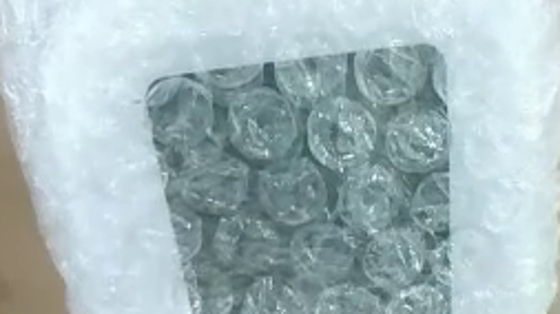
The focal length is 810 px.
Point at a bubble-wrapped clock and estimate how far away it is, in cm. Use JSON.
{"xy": [284, 78], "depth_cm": 10.1}
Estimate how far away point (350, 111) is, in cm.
10.4
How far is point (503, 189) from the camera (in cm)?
11.1
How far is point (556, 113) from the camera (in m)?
0.110
